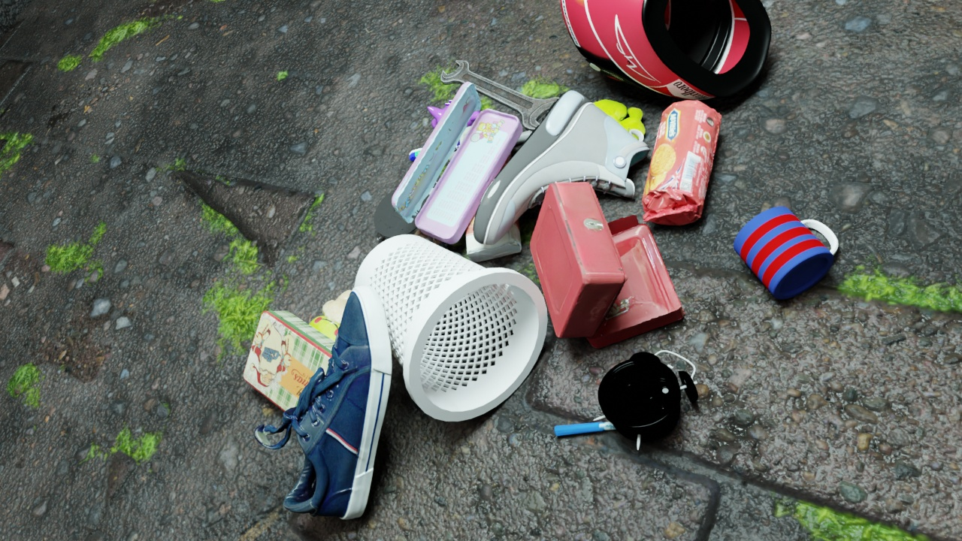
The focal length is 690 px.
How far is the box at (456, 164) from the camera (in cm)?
96.6
